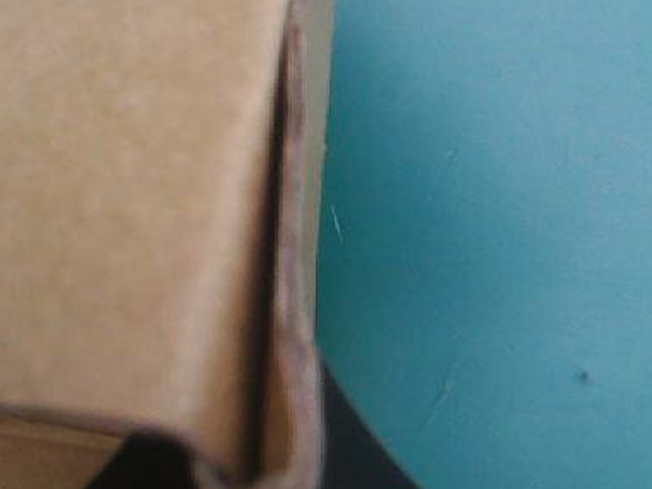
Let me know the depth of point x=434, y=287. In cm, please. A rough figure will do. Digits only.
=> 23
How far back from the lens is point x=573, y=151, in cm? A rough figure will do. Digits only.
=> 22
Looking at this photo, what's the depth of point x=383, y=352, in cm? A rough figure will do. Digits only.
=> 23
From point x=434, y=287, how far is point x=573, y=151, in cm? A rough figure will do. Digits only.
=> 5
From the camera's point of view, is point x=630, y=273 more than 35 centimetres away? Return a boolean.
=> false
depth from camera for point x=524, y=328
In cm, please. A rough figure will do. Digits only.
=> 23
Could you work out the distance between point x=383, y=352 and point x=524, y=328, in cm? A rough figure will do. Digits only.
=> 4
